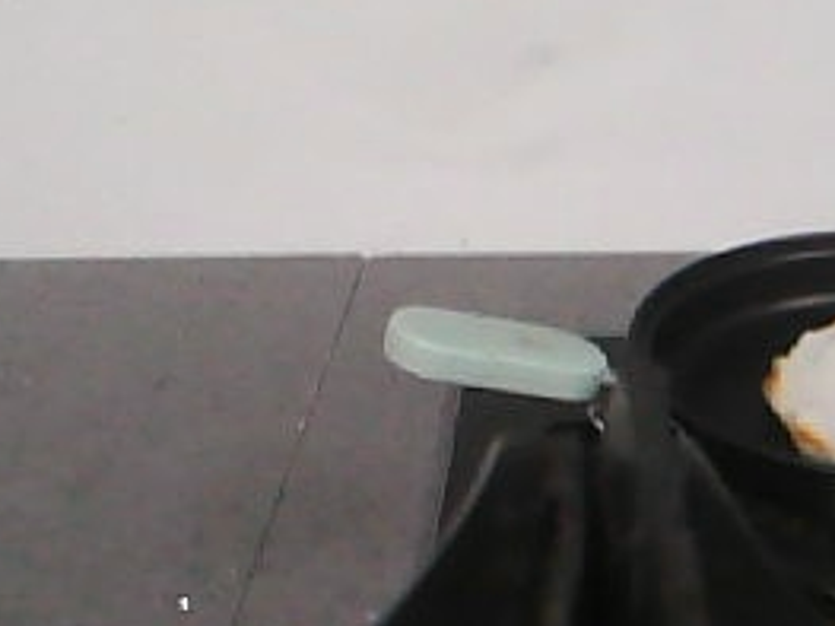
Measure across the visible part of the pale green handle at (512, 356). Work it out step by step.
Actual size ≈ 6.4 cm
Opposite edges: (385, 337), (608, 371)
Size in pixels = √((608 - 385)² + (371 - 337)²) = 226 px
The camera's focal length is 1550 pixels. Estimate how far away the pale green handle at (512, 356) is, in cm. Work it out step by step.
Depth = focal length × actual size / size in pixels = 1550 × 6.4 / 226 = 43.9 cm
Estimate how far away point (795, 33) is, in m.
0.745
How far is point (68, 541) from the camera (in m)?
0.549
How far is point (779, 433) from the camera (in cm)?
47.7
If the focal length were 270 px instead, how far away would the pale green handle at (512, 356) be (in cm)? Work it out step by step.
Depth = focal length × actual size / size in pixels = 270 × 6.4 / 226 = 7.6 cm
